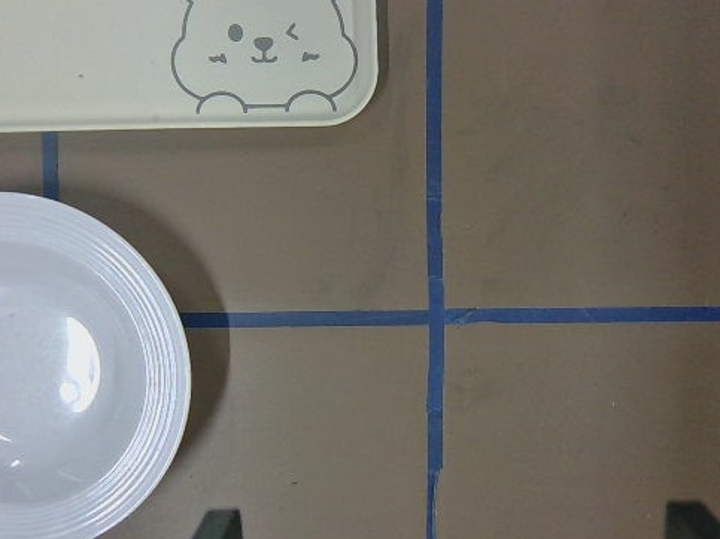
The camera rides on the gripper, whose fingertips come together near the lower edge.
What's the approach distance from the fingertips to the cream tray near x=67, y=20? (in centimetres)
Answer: 29.4
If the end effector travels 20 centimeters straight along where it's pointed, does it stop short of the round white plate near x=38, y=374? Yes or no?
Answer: Yes.
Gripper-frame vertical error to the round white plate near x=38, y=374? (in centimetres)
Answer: down 4.1
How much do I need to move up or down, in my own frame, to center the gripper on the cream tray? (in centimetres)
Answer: up 18.4
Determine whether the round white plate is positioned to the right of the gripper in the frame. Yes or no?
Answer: No.
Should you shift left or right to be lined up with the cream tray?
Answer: left
